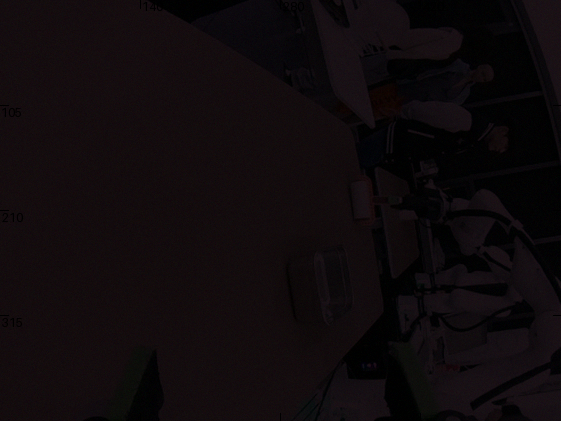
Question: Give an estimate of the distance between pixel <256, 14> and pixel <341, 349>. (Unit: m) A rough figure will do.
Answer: 3.15

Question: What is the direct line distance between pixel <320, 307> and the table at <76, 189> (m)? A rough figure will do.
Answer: 0.42

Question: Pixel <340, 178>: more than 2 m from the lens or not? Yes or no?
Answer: No.

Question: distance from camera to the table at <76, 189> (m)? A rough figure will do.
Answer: 0.33

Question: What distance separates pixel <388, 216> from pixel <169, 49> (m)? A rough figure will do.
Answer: 1.89

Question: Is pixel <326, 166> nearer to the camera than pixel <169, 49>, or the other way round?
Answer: pixel <169, 49>

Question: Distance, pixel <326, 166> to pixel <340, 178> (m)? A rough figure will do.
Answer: 0.10

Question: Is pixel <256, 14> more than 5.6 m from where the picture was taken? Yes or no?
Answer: No.

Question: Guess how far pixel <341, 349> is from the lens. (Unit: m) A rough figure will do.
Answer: 0.84

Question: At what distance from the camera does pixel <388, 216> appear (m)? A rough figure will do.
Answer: 2.22

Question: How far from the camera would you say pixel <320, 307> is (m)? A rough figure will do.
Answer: 0.63

